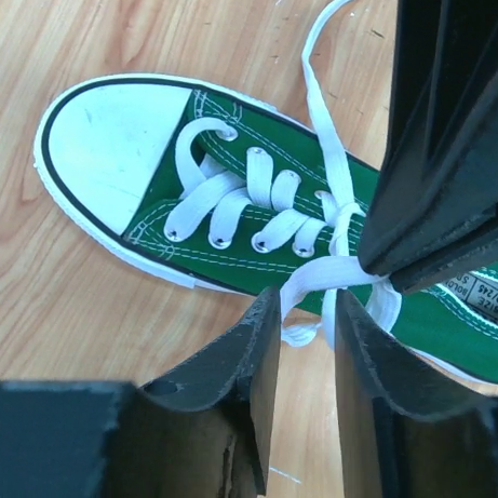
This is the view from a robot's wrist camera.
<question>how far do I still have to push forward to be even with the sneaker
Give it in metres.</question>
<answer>0.051</answer>
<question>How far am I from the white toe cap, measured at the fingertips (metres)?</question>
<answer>0.112</answer>
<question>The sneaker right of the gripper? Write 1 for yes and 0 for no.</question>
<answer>0</answer>
